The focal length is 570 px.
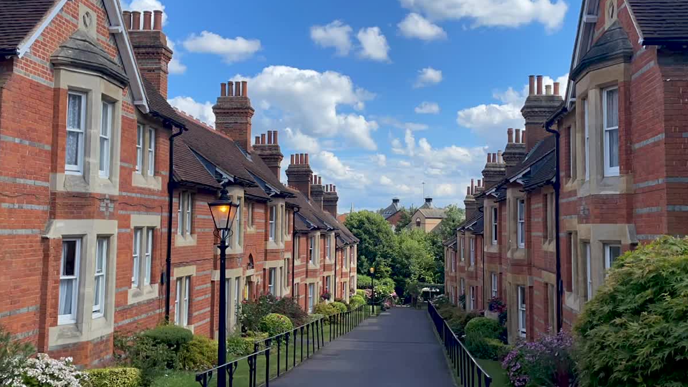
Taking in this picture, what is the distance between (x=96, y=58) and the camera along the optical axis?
460 inches

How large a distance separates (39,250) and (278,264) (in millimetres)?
17623

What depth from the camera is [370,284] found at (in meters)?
63.6

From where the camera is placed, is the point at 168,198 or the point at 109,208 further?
the point at 168,198

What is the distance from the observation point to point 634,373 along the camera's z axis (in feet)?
20.1

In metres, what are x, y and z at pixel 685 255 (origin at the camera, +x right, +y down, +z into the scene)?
(3.98, 0.73, 6.58)

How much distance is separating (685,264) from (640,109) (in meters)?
4.78

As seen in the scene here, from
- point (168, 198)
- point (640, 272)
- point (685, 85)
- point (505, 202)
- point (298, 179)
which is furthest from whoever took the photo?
point (298, 179)

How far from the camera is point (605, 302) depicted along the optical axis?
7.25 meters

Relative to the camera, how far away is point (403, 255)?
65567 millimetres

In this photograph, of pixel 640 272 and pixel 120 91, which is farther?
pixel 120 91

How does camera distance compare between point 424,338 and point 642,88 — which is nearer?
point 642,88

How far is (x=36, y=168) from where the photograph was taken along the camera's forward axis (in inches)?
419

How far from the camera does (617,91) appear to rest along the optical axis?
11.2m

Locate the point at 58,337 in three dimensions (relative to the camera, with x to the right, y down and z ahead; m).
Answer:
(-5.55, 2.80, 11.12)

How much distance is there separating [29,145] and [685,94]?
1157cm

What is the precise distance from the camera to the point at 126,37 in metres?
13.3

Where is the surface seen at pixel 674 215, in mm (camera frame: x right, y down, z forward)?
(5463, 364, 9356)

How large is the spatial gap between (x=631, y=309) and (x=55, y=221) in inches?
390

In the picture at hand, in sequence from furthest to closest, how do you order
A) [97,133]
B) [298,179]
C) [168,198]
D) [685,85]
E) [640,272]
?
[298,179] → [168,198] → [97,133] → [685,85] → [640,272]

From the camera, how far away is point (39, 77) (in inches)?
423

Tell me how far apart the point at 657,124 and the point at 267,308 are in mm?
17001

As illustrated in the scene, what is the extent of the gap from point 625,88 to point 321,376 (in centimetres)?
976
